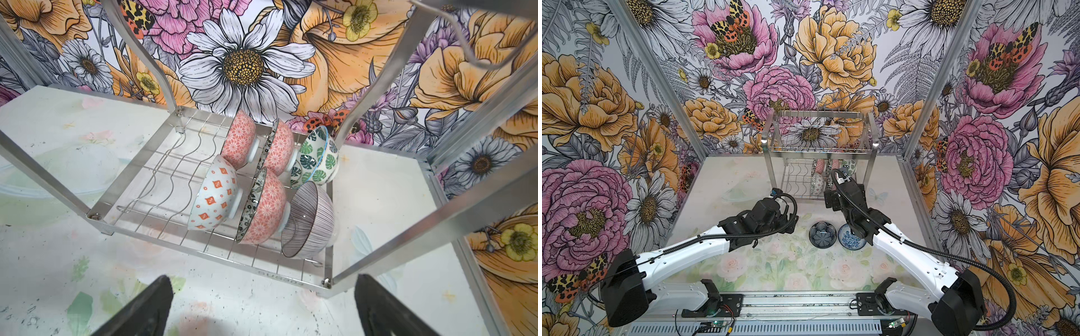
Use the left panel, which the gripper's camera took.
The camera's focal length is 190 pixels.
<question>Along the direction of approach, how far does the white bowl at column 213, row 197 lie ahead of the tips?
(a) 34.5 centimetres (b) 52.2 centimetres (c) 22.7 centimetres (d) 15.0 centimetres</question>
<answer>d</answer>
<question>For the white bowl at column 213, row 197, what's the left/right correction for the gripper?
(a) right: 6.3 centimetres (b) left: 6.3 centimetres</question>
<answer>b</answer>
